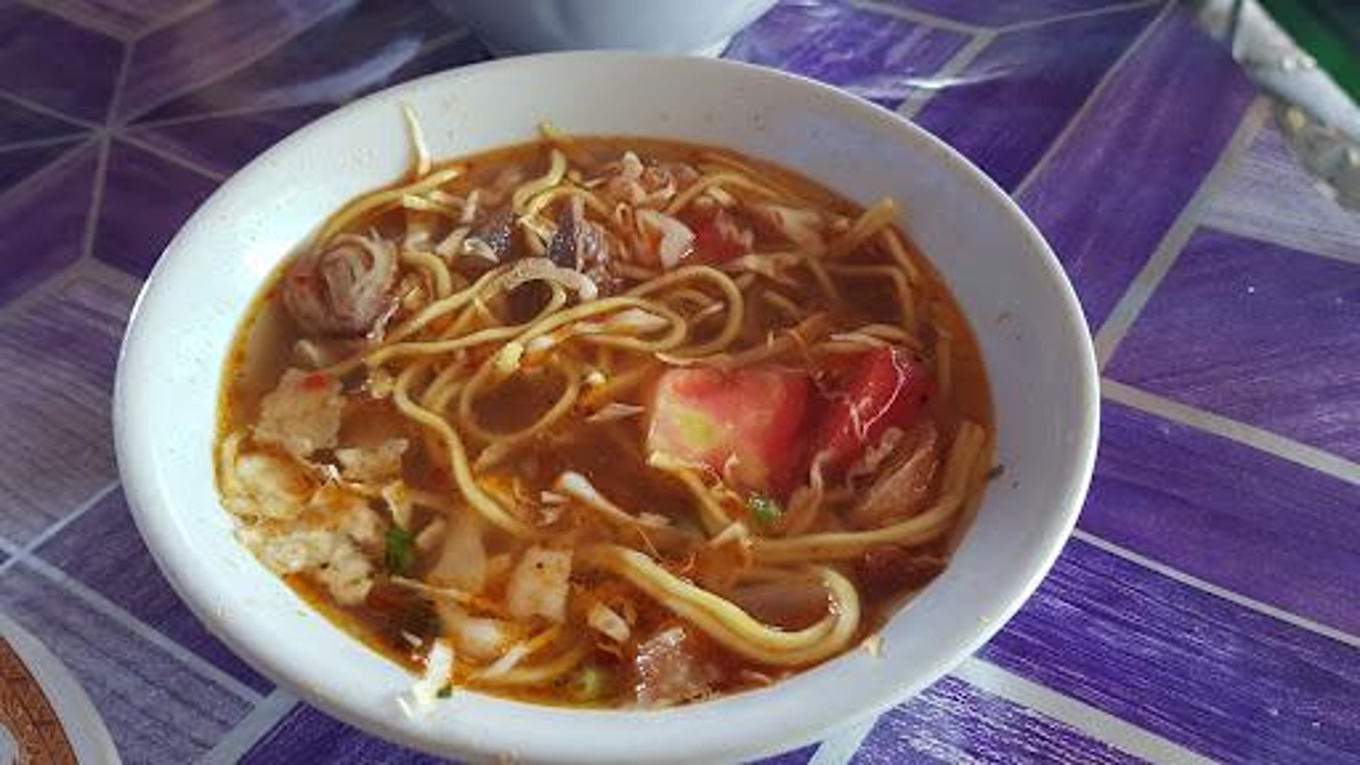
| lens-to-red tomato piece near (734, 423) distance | 39.8 centimeters |
